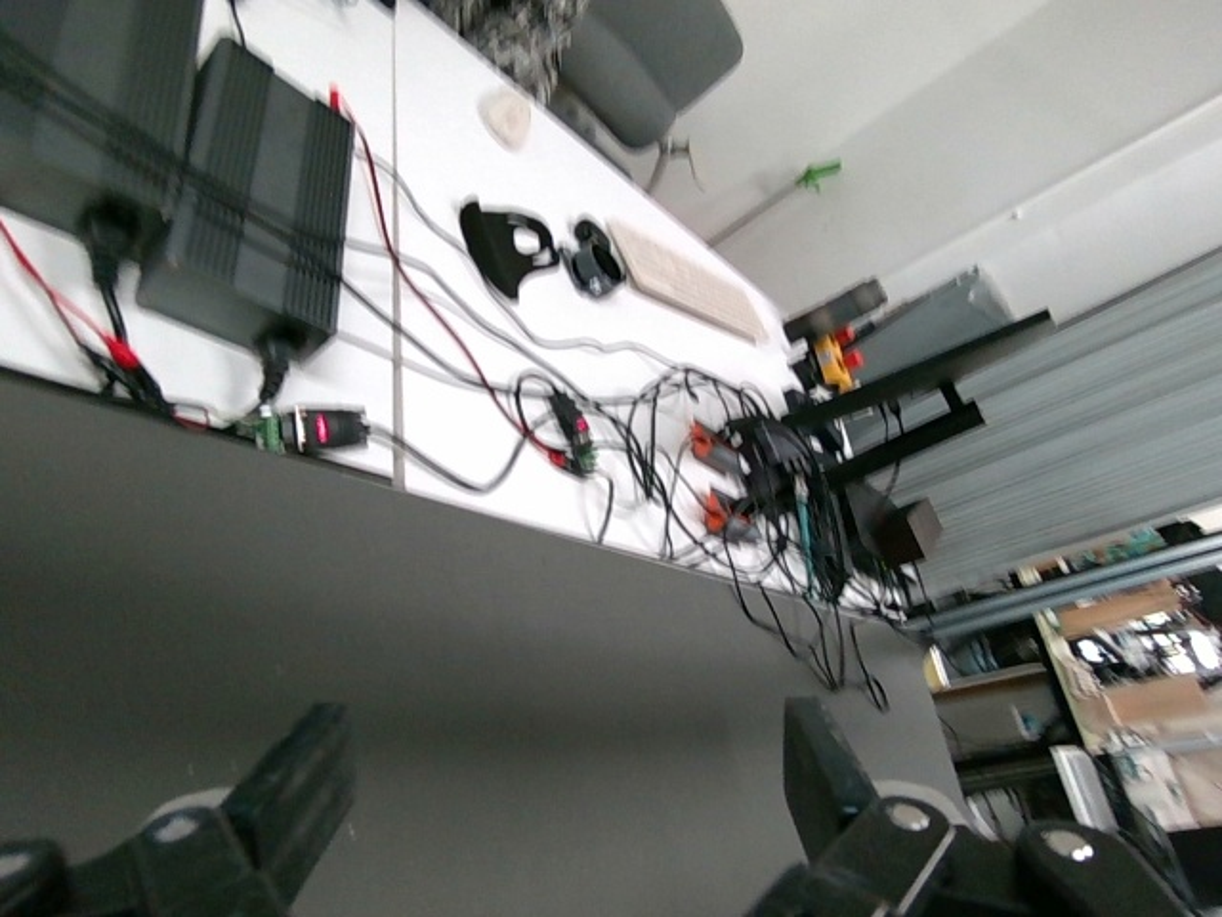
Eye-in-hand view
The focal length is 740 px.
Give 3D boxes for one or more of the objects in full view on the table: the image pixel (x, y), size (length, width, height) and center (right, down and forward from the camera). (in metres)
- black power supply: [251, 253]; [0.227, 0.117, 0.059]; [-0.271, -0.189, 0.560] m

